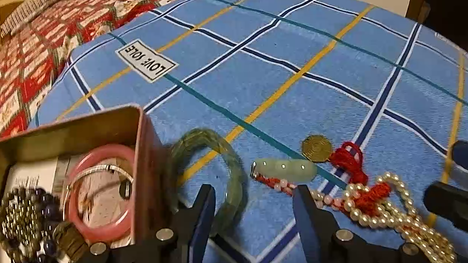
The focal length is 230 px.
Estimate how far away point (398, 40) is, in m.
0.233
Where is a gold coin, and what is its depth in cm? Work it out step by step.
Location: (317, 148)
Edges: (301, 148), (332, 148)
Span in the image = 332 − 301 = 31 px
True span ≈ 2.3 cm
Distance = focal length × true span ÷ span in the image = 230 × 2.3 ÷ 31 = 17.1 cm
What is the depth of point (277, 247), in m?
0.121
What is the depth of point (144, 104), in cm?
19.6
